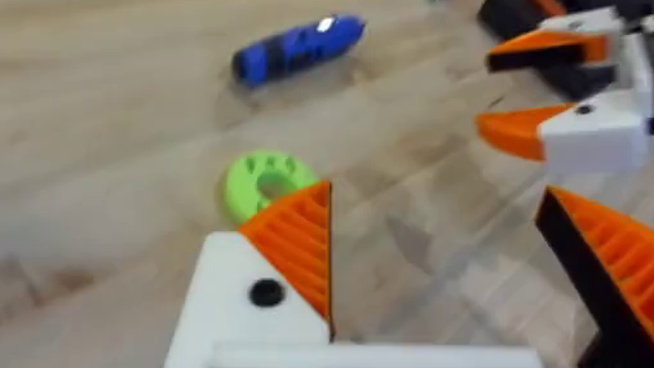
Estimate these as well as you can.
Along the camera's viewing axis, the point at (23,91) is 412 millimeters out.
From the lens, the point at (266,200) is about 410 millimeters away.
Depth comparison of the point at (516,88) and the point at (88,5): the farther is the point at (516,88).
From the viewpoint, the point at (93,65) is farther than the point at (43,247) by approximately 120 millimeters.
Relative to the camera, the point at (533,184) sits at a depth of 599 millimeters.
